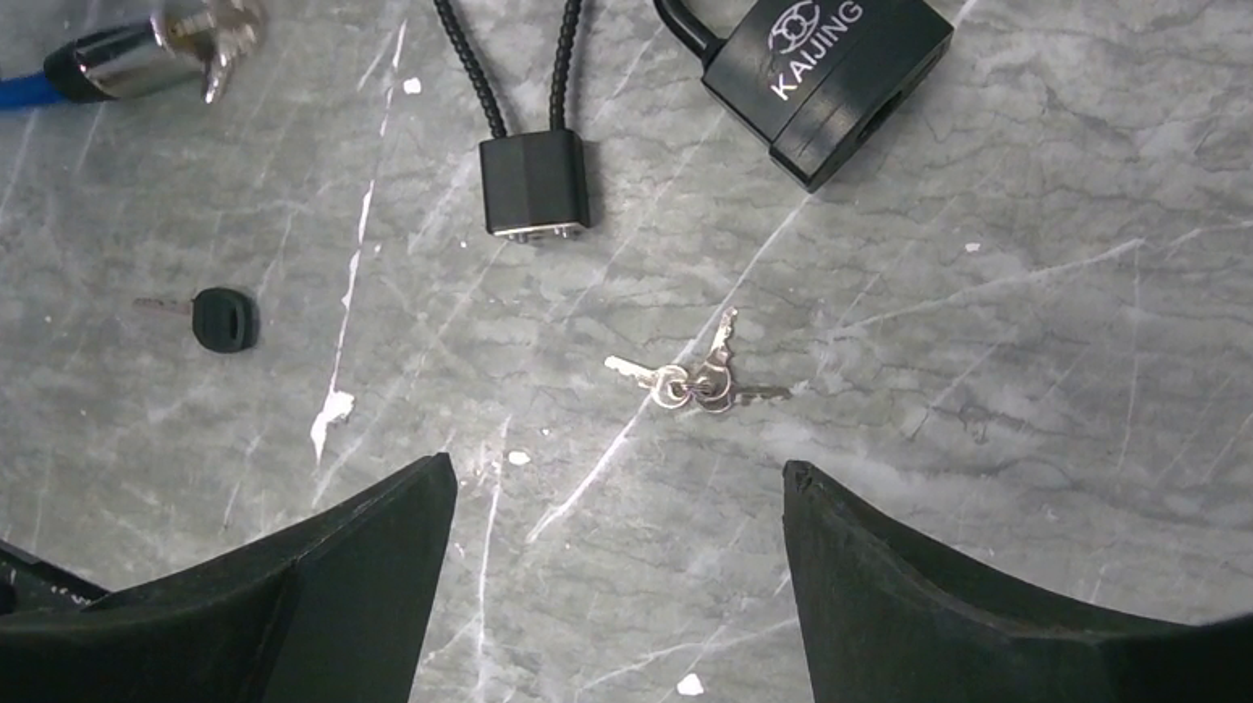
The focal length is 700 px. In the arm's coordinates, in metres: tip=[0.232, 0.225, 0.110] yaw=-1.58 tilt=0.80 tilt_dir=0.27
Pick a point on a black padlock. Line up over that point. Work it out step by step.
Black padlock: pixel (820, 63)
Going straight down, the gripper lands at: (704, 406)
Offset right in the image ≈ 0.037 m
Offset up in the image ≈ 0.103 m
Image right, in the arm's axes = (cos(yaw), sin(yaw)) = (cos(-1.58), sin(-1.58)) = (-0.009, -1.000)
Image up, in the arm's axes = (-sin(yaw), cos(yaw)) = (1.000, -0.009)
Move = offset right × image right + offset up × image up = 0.037 × (-0.009, -1.000) + 0.103 × (1.000, -0.009) = (0.103, -0.038) m
Target = tip + move = (0.232, 0.225) + (0.103, -0.038) = (0.335, 0.187) m
Length of the move = √(0.103² + (-0.038)²) = 0.110 m
Lined up to begin with (within 0.02 m)? 0.110 ≥ 0.02, so no
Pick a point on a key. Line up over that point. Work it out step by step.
Key: pixel (220, 311)
Going straight down, the gripper lands at: (704, 406)
Offset right in the image ≈ -0.198 m
Offset up in the image ≈ 0.033 m
Image right, in the arm's axes = (cos(yaw), sin(yaw)) = (cos(-1.58), sin(-1.58)) = (-0.009, -1.000)
Image up, in the arm's axes = (-sin(yaw), cos(yaw)) = (1.000, -0.009)
Move = offset right × image right + offset up × image up = -0.198 × (-0.009, -1.000) + 0.033 × (1.000, -0.009) = (0.035, 0.198) m
Target = tip + move = (0.232, 0.225) + (0.035, 0.198) = (0.267, 0.423) m
Length of the move = √(0.035² + 0.198²) = 0.201 m
Lined up to begin with (within 0.02 m)? 0.201 ≥ 0.02, so no
